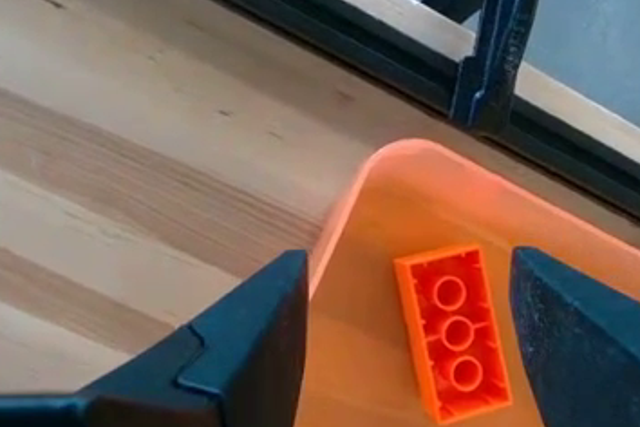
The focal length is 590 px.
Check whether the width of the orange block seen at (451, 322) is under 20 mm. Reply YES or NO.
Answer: NO
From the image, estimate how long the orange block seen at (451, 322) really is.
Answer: roughly 67 mm
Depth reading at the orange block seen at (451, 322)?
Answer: roughly 237 mm
